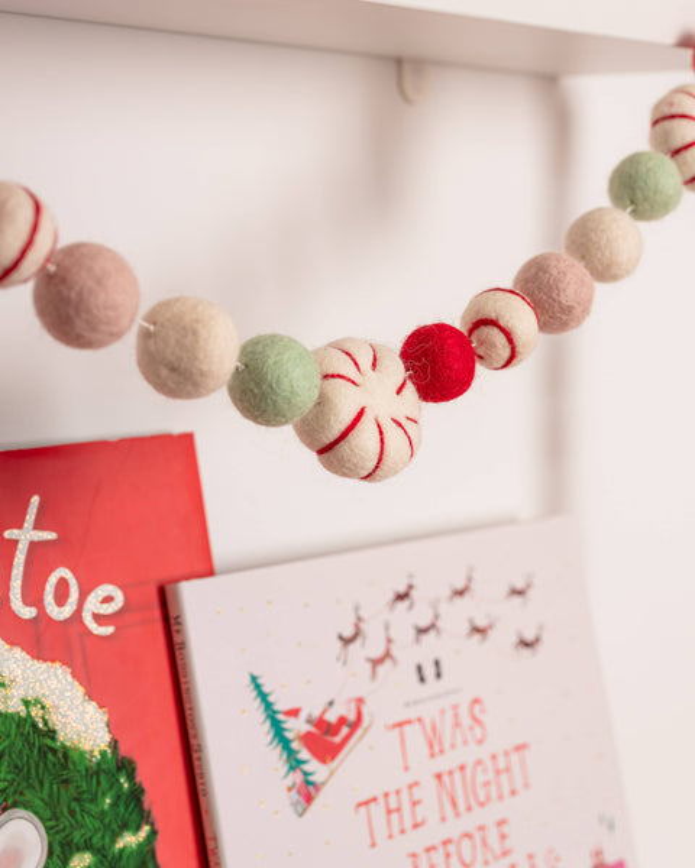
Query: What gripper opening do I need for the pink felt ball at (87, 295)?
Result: Approx. 0.026 m.
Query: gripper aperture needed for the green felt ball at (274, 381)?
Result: Approx. 0.024 m.
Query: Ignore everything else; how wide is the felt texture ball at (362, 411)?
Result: Approx. 0.040 m.
